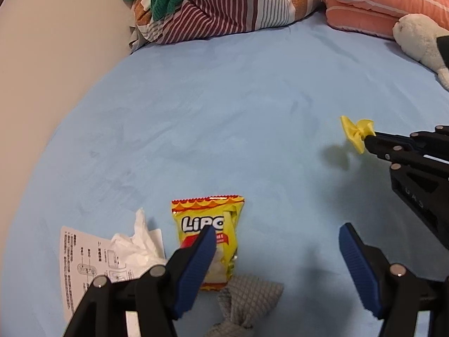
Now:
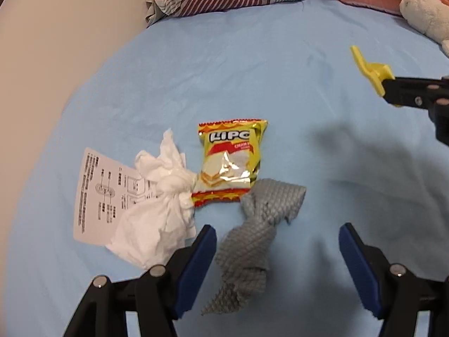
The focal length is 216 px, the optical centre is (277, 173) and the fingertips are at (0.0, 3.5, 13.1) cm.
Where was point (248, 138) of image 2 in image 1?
[222, 228]
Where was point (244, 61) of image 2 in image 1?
[223, 110]
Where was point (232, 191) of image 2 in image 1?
[209, 285]
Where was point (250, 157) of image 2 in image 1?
[225, 250]
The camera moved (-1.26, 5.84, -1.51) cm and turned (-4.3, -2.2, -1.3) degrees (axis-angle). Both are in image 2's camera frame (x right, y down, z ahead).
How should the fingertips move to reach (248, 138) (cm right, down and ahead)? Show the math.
Same point in image 1: (222, 228)
Lens distortion: small
With the camera's turn undone = (222, 228) rotated by (4.3, 2.2, 1.3) degrees = (231, 209)
Shift in y = 209 - 138 = 71 px
Pixels from centre = 209 - 173 = 36 px
Depth = (focal length * move down - pixels from centre * move ahead) / shift = (216 * 5.84 - 36 * (-1.51)) / 71 = (1261.44 - (-54.36)) / 71 = 1315.8 / 71 = 18.5 cm
Right of the camera = (x - centre x) * depth / focal length = (248 - 277) * 18.5 / 216 = -2.5 cm
Down from the camera = (y - centre y) * depth / focal length = (138 - 173) * 18.5 / 216 = -3.0 cm
Offset = (right, down, depth) - fingertips = (-2.5, -3.0, 18.5) - (0.0, 3.5, 13.1) = (-2.5, -6.5, 5.4) cm
Between the fingers? no
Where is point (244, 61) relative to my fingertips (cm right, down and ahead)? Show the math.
Same point in image 1: (223, 110)
Lens distortion: too large to triangulate
Depth: about 28.6 cm
Right of the camera: about -4.8 cm
Down from the camera: about -16.4 cm
Offset = (right, down, depth) - fingertips = (-4.8, -16.4, 28.6) - (0.0, 3.5, 13.1) = (-4.8, -19.9, 15.5) cm
Between the fingers? no
